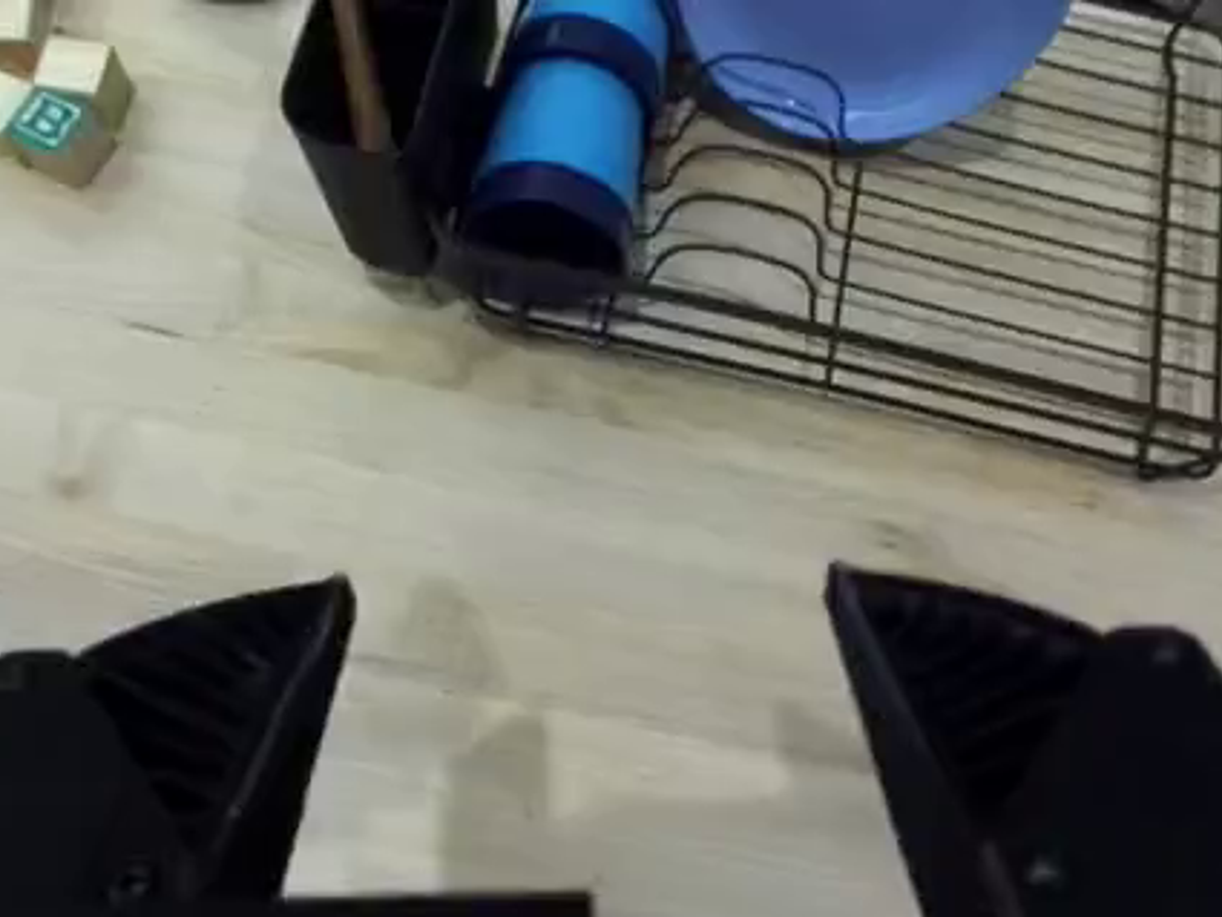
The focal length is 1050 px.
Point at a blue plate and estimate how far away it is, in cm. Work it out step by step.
Position in the image: (855, 73)
Edge pixels: (705, 74), (1019, 74)
Apparent span = 1019 − 705 = 314 px
Actual span ≈ 14.6 cm
Distance from the camera = focal length × actual span ÷ apparent span = 1050 × 14.6 ÷ 314 = 48.8 cm
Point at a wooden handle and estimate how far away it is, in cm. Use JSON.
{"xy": [380, 127], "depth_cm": 43.5}
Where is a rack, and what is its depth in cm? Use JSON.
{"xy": [1059, 277], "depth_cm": 54.2}
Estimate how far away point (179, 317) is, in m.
0.50
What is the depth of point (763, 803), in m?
0.46
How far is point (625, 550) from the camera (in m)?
0.48
